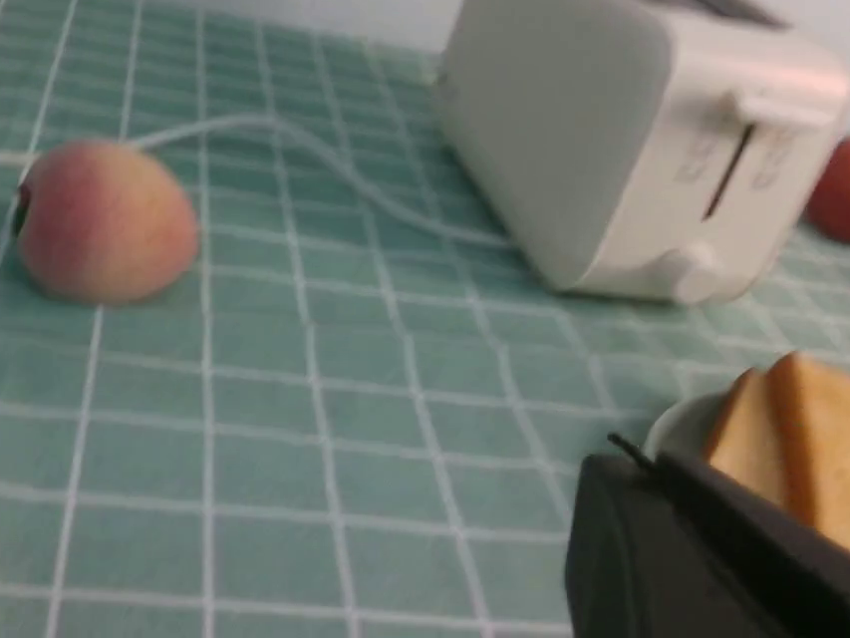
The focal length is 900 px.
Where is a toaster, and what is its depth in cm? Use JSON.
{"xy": [640, 103], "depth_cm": 42.0}
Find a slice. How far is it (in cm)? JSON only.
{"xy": [746, 455], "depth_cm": 37.1}
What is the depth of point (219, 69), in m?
0.64
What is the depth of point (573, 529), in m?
0.12
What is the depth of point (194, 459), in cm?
33.6
